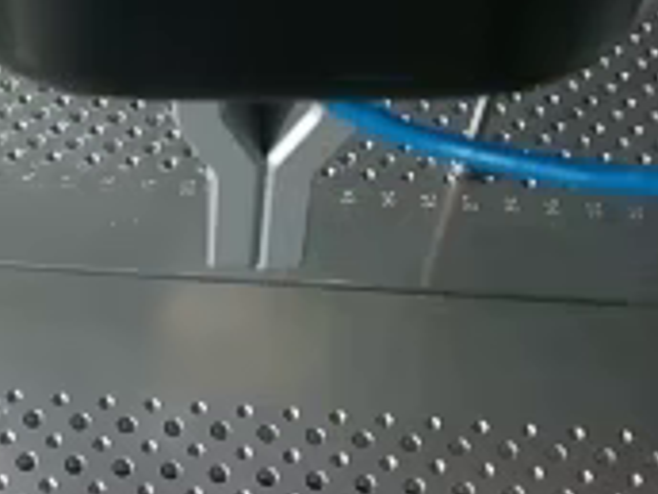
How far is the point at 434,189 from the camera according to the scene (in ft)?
1.943

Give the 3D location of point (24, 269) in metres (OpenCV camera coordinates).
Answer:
(-0.142, 0.011, 0.531)

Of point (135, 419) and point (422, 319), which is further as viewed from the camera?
point (422, 319)

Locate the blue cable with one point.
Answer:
(587,166)

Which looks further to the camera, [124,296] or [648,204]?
[648,204]

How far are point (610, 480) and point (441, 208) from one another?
152 millimetres

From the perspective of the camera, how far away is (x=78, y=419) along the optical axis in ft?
1.612

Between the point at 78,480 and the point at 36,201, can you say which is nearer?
the point at 78,480

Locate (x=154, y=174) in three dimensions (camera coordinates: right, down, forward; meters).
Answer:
(-0.087, -0.036, 0.577)

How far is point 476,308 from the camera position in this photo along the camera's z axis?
55.1 centimetres

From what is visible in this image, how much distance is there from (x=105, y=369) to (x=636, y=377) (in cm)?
23.4

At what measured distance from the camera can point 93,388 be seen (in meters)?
0.498

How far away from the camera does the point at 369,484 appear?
19.35 inches

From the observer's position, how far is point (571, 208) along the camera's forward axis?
23.44 inches

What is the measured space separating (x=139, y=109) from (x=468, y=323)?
0.203m

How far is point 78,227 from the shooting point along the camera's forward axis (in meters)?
0.550

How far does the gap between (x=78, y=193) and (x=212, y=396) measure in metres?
0.131

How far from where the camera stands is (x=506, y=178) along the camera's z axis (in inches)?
23.72
